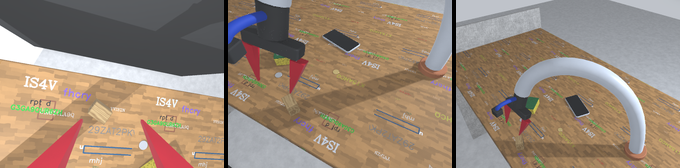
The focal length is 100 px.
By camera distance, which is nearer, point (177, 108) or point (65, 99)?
point (65, 99)

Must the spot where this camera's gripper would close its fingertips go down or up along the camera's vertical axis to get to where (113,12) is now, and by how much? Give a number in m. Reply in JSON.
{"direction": "up", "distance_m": 0.312}

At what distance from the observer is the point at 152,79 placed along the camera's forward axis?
1.278 metres

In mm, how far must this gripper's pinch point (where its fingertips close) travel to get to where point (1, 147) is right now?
258

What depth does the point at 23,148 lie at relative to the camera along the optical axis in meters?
0.225

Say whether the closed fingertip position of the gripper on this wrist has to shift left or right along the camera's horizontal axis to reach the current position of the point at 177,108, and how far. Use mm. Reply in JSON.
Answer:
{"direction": "right", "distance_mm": 183}

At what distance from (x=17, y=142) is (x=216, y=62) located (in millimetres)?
1041

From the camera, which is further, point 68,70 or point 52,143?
point 68,70

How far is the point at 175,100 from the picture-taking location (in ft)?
0.945

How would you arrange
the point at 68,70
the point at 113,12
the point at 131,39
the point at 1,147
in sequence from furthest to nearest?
the point at 68,70 > the point at 131,39 > the point at 113,12 > the point at 1,147

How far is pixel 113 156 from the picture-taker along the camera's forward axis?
0.850ft

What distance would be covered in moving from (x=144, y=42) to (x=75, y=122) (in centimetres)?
53.0

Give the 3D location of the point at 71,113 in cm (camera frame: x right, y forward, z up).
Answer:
(-9.5, 24.1, -6.9)

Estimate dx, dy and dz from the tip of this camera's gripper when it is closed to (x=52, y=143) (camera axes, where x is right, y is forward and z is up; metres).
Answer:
(-0.134, 0.093, -0.083)

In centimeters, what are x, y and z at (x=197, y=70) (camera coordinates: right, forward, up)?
(78.9, 95.4, 12.4)

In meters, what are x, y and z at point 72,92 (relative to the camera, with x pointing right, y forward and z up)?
(-0.091, 0.241, -0.019)

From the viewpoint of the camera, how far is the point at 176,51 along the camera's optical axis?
621 millimetres

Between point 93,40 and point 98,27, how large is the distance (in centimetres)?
17.5

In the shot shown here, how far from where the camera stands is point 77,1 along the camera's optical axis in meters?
0.357

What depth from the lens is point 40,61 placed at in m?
1.061

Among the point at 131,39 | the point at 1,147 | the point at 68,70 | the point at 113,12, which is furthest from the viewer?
the point at 68,70

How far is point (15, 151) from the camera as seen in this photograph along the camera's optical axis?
223 millimetres

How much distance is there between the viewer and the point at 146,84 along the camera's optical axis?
4.149 feet

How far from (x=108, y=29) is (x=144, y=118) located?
433mm

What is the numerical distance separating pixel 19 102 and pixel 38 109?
0.040 meters

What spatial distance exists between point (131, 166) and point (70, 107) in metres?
0.218
